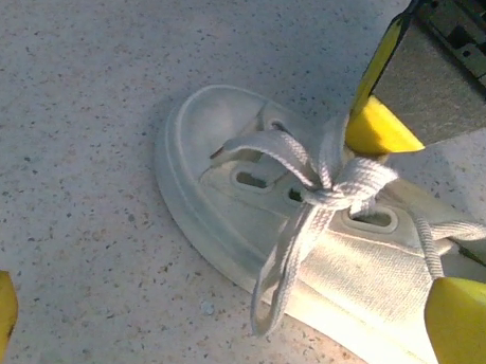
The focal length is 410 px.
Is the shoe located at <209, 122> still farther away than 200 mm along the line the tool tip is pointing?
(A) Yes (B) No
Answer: (B)
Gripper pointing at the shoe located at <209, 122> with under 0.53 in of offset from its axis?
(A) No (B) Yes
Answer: (A)
